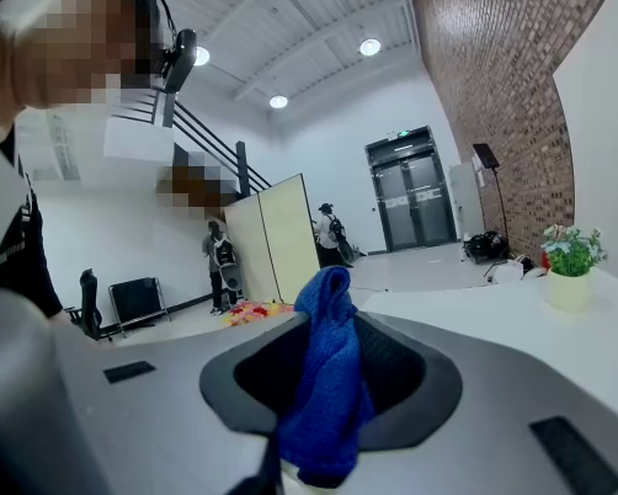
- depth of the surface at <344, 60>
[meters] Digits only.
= 3.87
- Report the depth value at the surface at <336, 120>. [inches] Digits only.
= 193
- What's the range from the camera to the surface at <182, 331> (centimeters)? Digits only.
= 254
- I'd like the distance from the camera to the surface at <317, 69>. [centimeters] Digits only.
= 419
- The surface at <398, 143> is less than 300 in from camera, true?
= yes
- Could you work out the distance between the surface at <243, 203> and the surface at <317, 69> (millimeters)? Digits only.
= 4954
